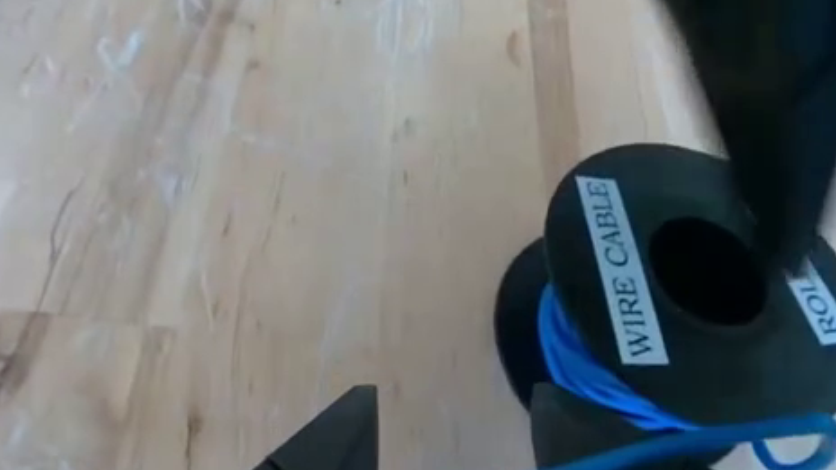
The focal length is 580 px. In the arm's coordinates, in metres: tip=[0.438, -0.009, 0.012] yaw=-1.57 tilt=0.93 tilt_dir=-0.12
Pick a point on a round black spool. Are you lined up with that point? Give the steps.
Round black spool: at (754, 370)
Going straight down, the gripper lands at: (437, 448)
Offset right in the image ≈ 0.052 m
Offset up in the image ≈ 0.006 m
Image right, in the arm's axes = (cos(yaw), sin(yaw)) = (cos(-1.57), sin(-1.57)) = (0.001, -1.000)
Image up, in the arm's axes = (-sin(yaw), cos(yaw)) = (1.000, 0.001)
Move = offset right * image right + offset up * image up = 0.052 * (0.001, -1.000) + 0.006 * (1.000, 0.001) = (0.006, -0.052) m
Target = tip + move = (0.438, -0.009) + (0.006, -0.052) = (0.444, -0.061) m
Length of the move = sqrt(0.006^2 + (-0.052)^2) = 0.052 m
Lined up (within 0.02 m)? 0.052 >= 0.02, so no
